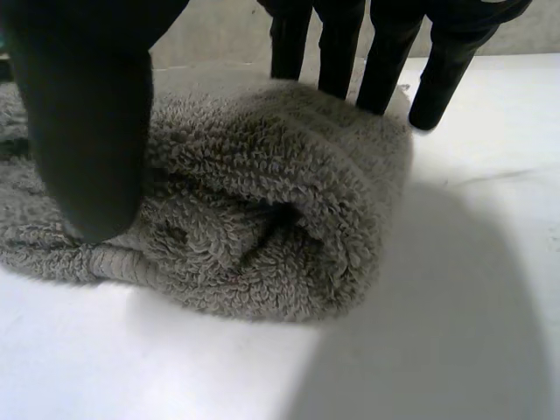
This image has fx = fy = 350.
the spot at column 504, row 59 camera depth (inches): 19.3
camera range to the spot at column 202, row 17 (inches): 30.4
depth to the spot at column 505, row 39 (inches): 21.3
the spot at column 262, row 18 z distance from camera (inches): 27.9
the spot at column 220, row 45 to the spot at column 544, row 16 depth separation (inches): 10.8
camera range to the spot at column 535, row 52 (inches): 21.0
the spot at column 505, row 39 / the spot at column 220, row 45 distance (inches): 21.9
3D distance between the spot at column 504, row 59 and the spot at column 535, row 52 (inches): 3.5
